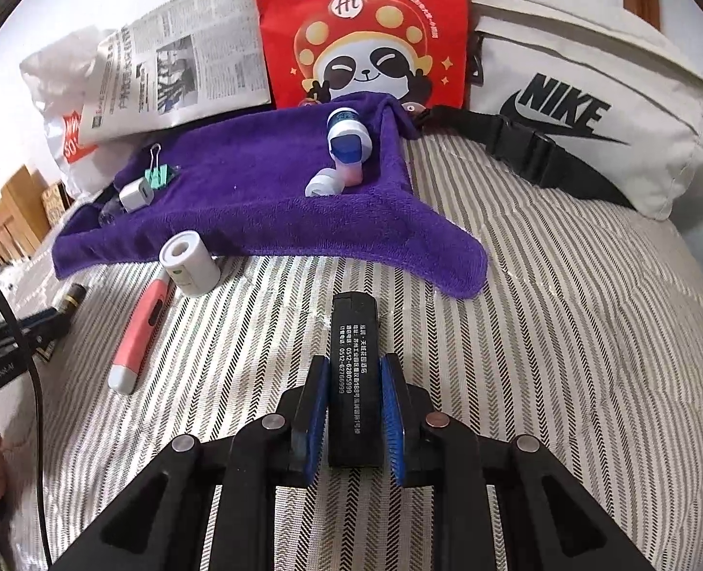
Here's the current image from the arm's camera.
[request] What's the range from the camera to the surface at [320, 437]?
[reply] The camera is 81 millimeters from the surface at [320, 437].
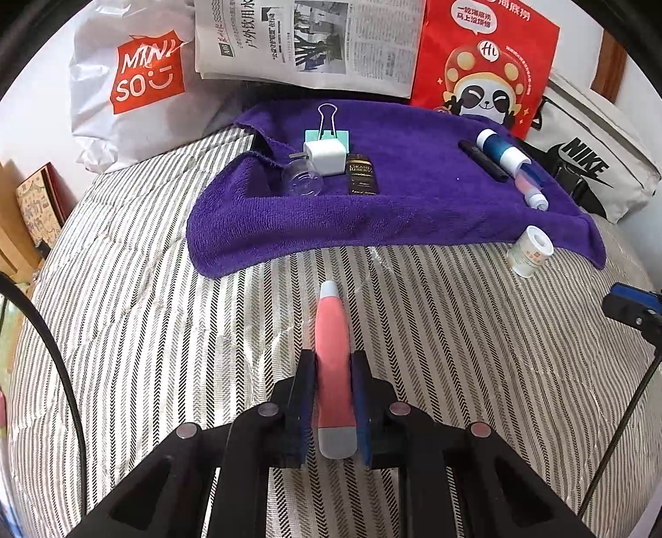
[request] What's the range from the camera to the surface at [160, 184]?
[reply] The camera is 219 millimeters from the surface at [160, 184].
